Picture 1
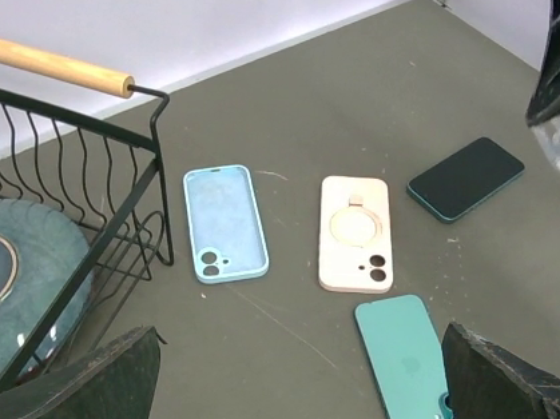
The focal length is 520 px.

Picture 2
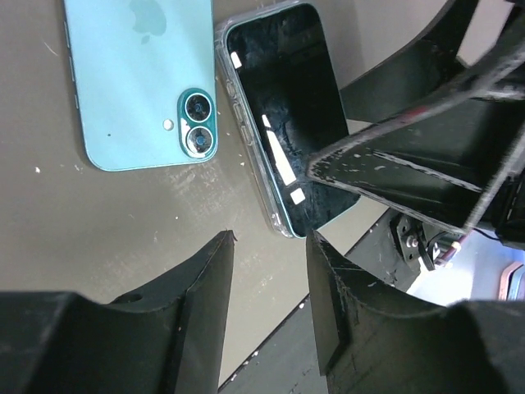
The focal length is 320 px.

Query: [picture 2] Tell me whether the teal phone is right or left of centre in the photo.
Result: left
